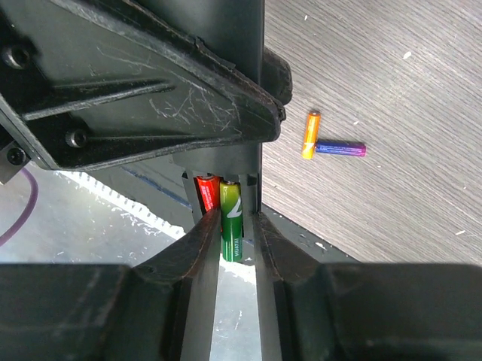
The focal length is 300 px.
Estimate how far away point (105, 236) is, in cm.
42.8
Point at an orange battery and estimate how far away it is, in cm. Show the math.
Position in the image: (313, 116)
Opposite edges: (306, 159), (315, 111)
Size in the image = √((315 - 306)² + (159 - 111)²) = 49 px
Actual size ≈ 4.4 cm
Depth = focal length · actual size / size in the image = 300 · 4.4 / 49 = 26.9 cm
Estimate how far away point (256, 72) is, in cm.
9.2
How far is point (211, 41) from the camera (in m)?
0.086
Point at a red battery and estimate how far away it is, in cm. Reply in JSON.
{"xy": [208, 184], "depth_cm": 13.3}
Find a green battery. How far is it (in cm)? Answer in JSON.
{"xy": [230, 193], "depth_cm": 13.5}
